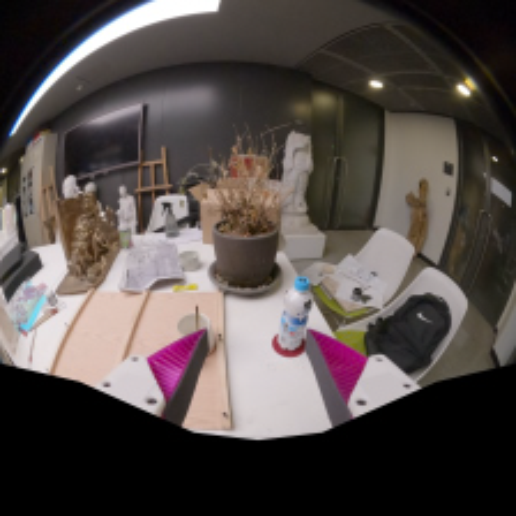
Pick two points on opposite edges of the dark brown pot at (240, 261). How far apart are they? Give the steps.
Physical size ~ 18.9 cm
Edge pixels: (215, 254), (273, 259)
Size in the image = sqrt((273 - 215)**2 + (259 - 254)**2) = 58 px
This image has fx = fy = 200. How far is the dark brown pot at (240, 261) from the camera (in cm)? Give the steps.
Distance = focal length * physical size / size in the image = 200 * 18.9 / 58 = 65.2 cm
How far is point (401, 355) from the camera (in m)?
0.59
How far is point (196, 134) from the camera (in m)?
2.14
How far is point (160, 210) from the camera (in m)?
1.84
